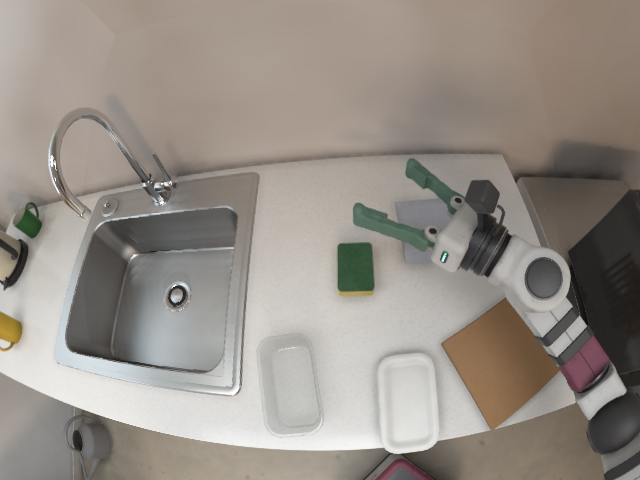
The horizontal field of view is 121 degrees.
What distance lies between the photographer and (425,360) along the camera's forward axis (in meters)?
0.46

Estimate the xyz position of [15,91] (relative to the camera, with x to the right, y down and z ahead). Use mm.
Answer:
(-748, -365, 406)

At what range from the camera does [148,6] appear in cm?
35.4

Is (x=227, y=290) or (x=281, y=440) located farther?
(x=227, y=290)

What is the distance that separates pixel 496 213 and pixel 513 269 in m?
0.40

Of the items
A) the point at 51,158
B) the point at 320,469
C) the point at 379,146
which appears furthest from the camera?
the point at 320,469

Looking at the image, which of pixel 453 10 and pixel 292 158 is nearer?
pixel 453 10

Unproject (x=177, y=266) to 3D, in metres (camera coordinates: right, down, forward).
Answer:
(-0.411, 0.076, 0.808)

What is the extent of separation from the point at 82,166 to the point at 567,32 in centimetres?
124.3

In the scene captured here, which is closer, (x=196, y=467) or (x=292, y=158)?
(x=292, y=158)

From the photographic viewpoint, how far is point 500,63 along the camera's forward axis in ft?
1.51

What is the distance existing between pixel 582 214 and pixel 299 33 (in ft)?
2.80

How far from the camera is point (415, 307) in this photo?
20.46 inches

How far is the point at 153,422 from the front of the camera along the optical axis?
446mm

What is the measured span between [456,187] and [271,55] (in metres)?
0.48

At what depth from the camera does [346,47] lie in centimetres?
46.8

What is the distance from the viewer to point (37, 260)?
2.212ft

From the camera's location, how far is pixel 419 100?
0.57m

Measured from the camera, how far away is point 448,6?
0.38 metres

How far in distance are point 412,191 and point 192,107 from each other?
0.52m

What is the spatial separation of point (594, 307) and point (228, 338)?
78.0 centimetres

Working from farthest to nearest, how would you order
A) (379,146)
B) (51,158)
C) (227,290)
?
(227,290), (379,146), (51,158)

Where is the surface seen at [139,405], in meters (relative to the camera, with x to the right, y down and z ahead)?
(-0.357, 0.327, 0.463)
